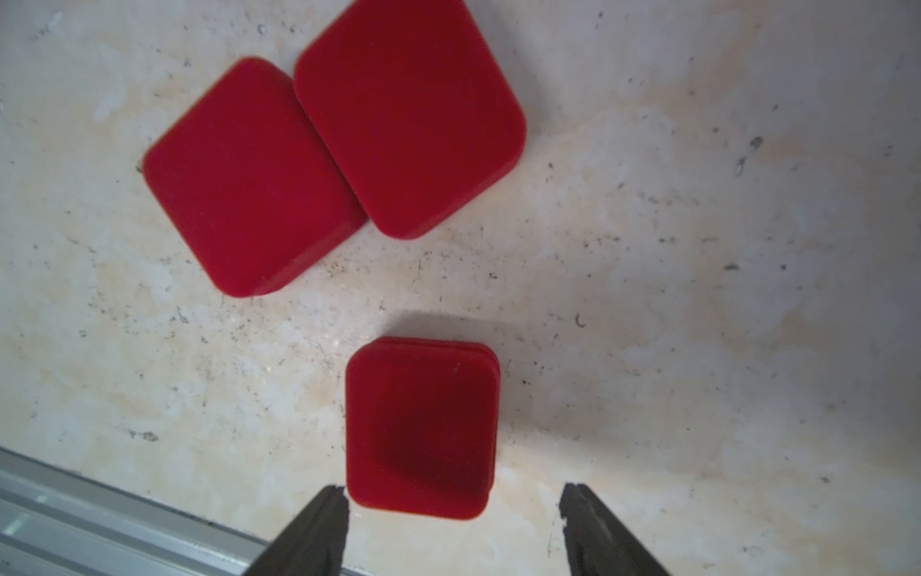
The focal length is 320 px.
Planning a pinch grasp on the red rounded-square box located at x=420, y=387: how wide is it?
Best guess: 5.1 cm.

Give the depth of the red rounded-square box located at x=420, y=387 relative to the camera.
The red rounded-square box located at x=420, y=387 sits about 10.6 cm away.

